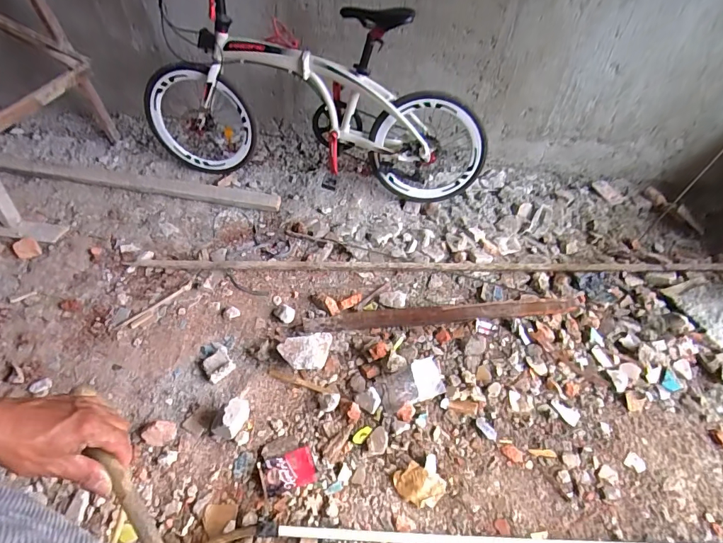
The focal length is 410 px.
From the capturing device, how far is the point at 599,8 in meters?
1.649

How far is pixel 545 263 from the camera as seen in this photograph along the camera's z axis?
1.689 meters

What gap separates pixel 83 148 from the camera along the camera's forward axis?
217.4 centimetres

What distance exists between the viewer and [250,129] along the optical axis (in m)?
1.933

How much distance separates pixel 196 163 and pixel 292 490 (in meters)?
1.581

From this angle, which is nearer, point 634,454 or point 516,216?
point 634,454

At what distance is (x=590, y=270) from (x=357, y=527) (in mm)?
1275

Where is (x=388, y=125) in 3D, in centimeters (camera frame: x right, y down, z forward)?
(11.4, -62.0, 175.0)

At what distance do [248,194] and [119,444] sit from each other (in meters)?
1.660

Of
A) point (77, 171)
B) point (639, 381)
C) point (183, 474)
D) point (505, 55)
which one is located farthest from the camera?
point (77, 171)

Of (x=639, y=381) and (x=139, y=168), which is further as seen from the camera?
(x=139, y=168)

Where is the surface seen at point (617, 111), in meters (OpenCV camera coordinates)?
(1.191, -0.744, 1.917)

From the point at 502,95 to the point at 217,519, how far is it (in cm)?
198.7

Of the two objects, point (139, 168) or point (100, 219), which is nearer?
point (100, 219)

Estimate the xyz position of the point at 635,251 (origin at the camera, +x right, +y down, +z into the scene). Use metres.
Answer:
(1.188, -0.087, 1.792)

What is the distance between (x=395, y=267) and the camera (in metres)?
1.672

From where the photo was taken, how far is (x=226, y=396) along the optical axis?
1.331 m

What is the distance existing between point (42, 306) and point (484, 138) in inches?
72.42

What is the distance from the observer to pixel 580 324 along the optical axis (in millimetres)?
1489

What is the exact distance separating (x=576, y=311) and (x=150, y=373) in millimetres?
1509

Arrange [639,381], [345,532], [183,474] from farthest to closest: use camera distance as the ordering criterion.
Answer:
[639,381]
[183,474]
[345,532]

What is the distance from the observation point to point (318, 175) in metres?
2.051

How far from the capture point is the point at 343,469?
1.166m
